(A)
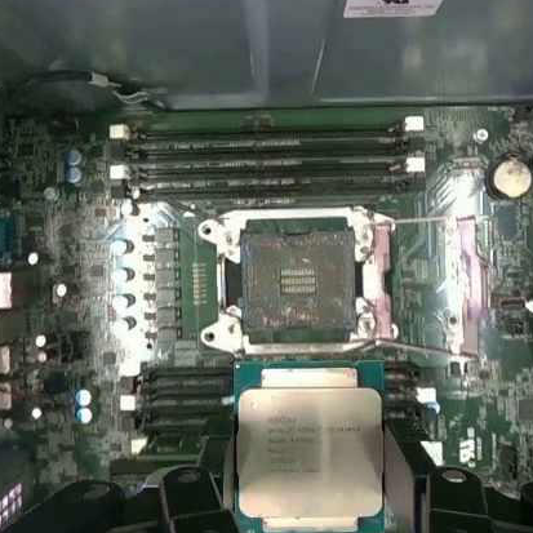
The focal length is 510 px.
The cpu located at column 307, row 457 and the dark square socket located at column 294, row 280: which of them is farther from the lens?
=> dark square socket
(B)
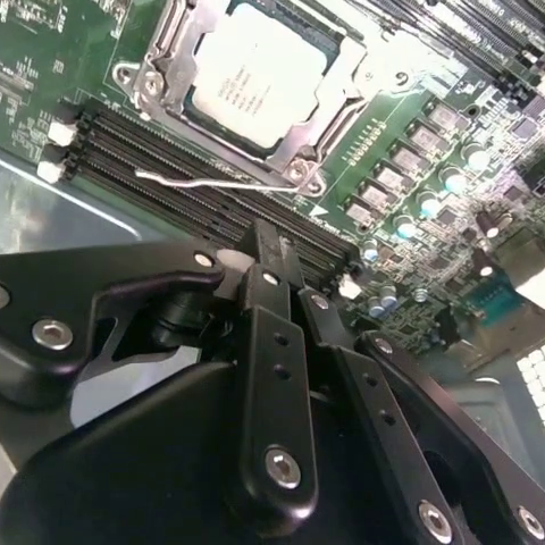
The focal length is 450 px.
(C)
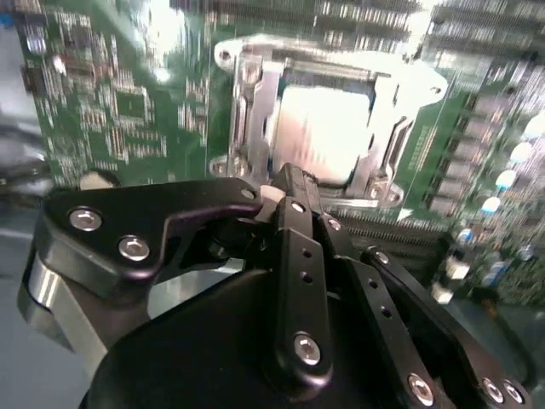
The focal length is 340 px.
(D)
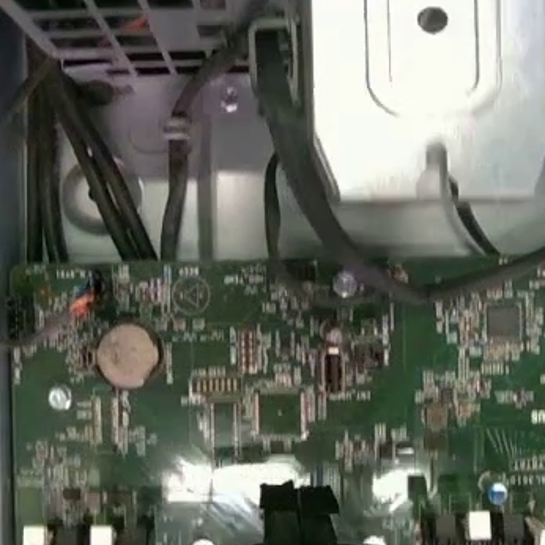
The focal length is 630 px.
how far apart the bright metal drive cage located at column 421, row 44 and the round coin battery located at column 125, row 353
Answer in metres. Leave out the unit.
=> 0.130
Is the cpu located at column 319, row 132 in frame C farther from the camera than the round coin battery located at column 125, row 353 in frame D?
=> no
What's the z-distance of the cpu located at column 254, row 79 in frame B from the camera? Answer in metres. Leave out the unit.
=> 0.172
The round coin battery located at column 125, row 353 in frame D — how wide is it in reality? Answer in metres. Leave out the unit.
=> 0.022
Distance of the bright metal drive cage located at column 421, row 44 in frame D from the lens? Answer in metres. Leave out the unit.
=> 0.124
